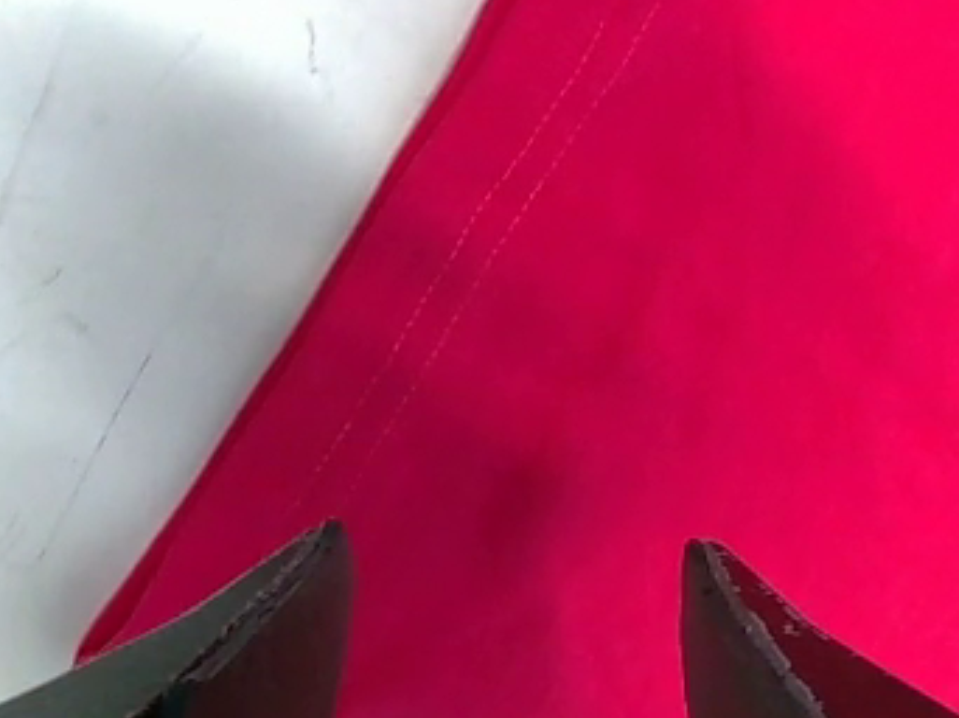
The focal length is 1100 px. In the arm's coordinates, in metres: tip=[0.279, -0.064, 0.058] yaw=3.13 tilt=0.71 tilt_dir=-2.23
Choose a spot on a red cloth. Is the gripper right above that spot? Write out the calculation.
Red cloth: at (918, 197)
Going straight down, the gripper lands at: (395, 447)
Error right in the picture ≈ 0.111 m
Error up in the picture ≈ 0.038 m
Picture right, in the arm's axes = (cos(yaw), sin(yaw)) = (cos(3.13), sin(3.13)) = (-1.000, 0.012)
Picture up, in the arm's axes = (-sin(yaw), cos(yaw)) = (-0.012, -1.000)
Move = error right × picture right + error up × picture up = 0.111 × (-1.000, 0.012) + 0.038 × (-0.012, -1.000) = (-0.111, -0.037) m
Goal = tip + move = (0.279, -0.064) + (-0.111, -0.037) = (0.168, -0.101) m
Length of the move = √((-0.111)² + (-0.037)²) = 0.117 m
Lined up (within 0.02 m)? 0.117 ≥ 0.02, so no
